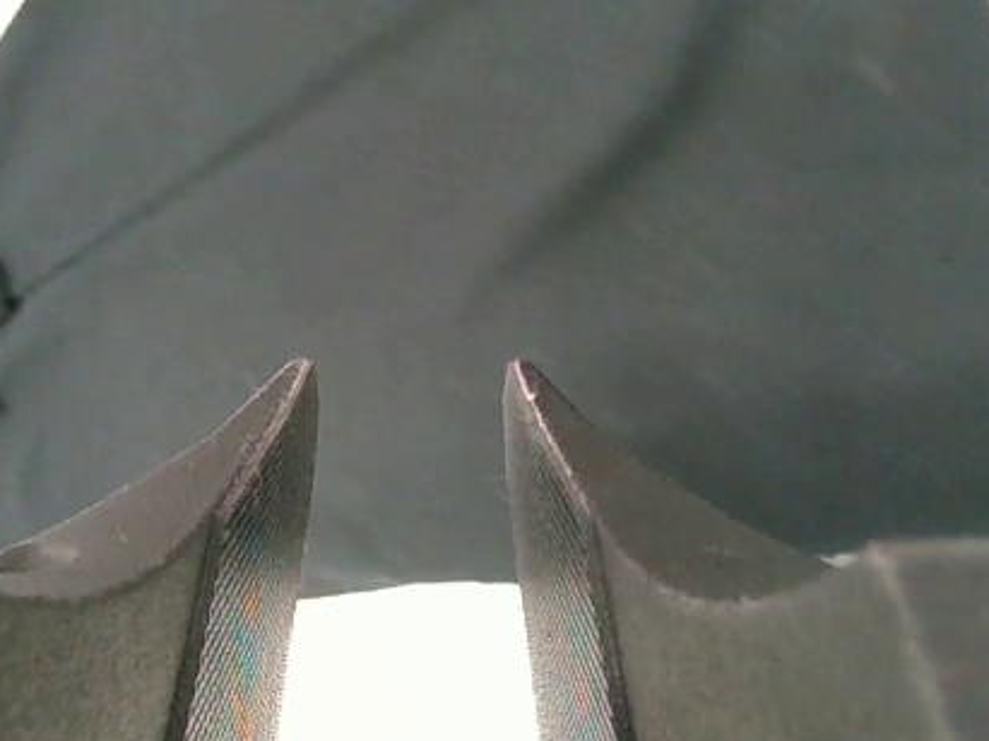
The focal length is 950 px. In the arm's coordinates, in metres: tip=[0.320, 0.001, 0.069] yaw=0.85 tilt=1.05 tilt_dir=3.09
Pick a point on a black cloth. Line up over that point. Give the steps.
Black cloth: at (537, 107)
Going straight down, the gripper lands at: (622, 333)
Gap right in the image ≈ -0.023 m
Gap up in the image ≈ 0.045 m
Image right, in the arm's axes = (cos(yaw), sin(yaw)) = (cos(0.85), sin(0.85)) = (0.660, 0.751)
Image up, in the arm's axes = (-sin(yaw), cos(yaw)) = (-0.751, 0.660)
Move = gap right × image right + gap up × image up = -0.023 × (0.660, 0.751) + 0.045 × (-0.751, 0.660) = (-0.049, 0.012) m
New position = tip + move = (0.320, 0.001) + (-0.049, 0.012) = (0.271, 0.013) m
Distance to move = √((-0.049)² + 0.012²) = 0.050 m
Lined up already (within 0.02 m)? 0.050 ≥ 0.02, so no
